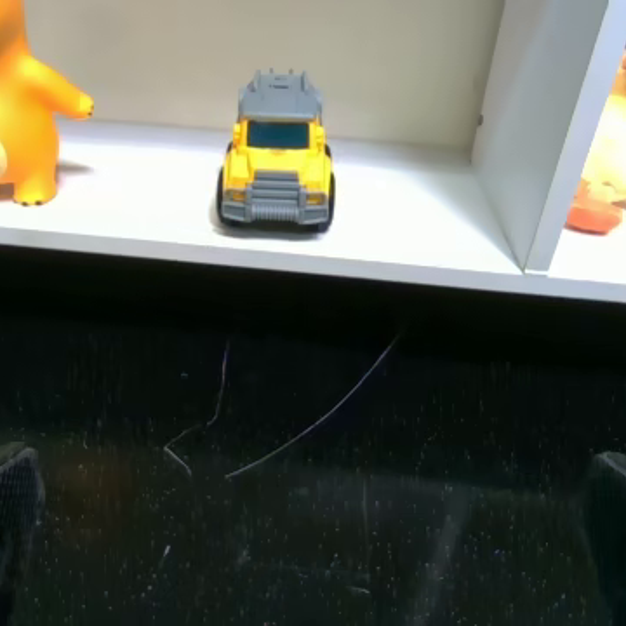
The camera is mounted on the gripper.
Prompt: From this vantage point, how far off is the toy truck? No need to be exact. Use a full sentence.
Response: From the look of it, the toy truck is 29 centimetres from the camera.

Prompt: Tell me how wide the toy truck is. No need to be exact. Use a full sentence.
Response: From the image, the width of the toy truck is estimated at 5 centimetres.

